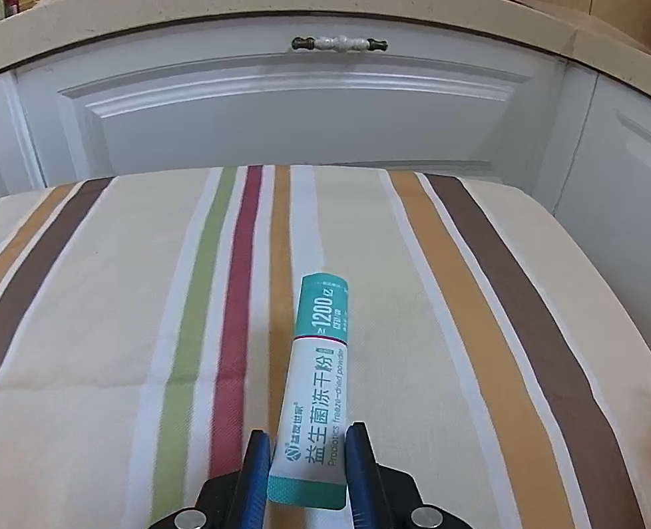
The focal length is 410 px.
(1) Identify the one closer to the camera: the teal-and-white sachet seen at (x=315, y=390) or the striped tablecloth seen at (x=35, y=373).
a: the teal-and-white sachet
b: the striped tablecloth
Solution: a
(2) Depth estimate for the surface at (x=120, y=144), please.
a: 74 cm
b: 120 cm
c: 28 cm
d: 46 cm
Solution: d
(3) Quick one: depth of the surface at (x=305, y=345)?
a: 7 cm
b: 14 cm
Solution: b
